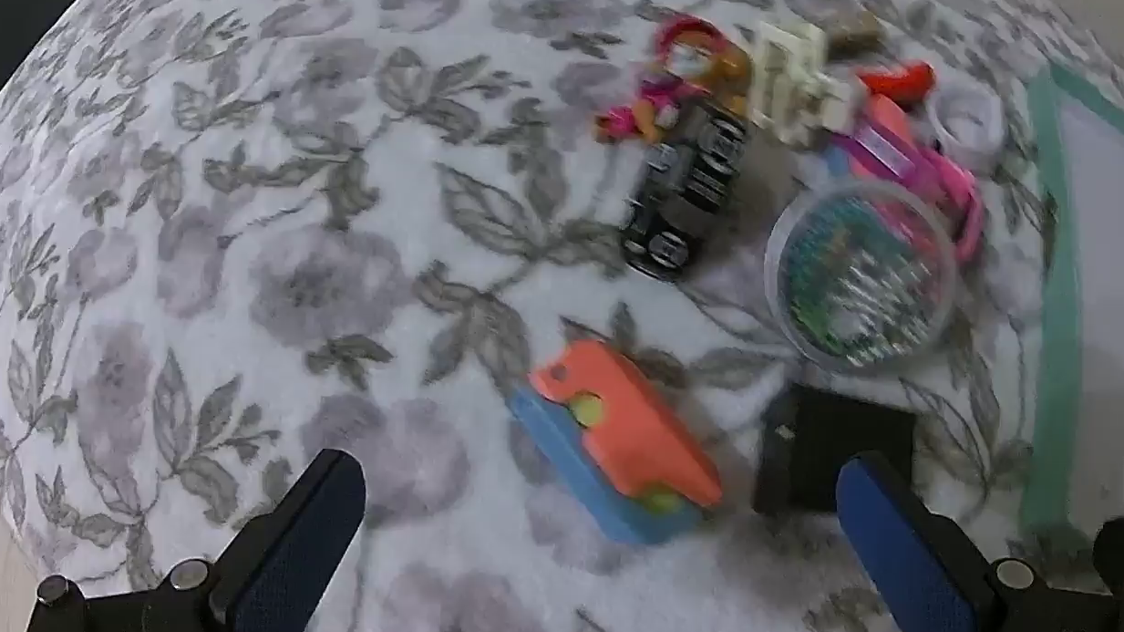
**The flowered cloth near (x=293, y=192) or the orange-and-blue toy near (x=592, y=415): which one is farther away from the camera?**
The flowered cloth

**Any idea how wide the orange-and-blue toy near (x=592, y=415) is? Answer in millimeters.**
41mm

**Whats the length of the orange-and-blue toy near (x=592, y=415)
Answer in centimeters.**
6.9cm

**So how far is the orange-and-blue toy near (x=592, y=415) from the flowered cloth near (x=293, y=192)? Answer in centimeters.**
17.3cm

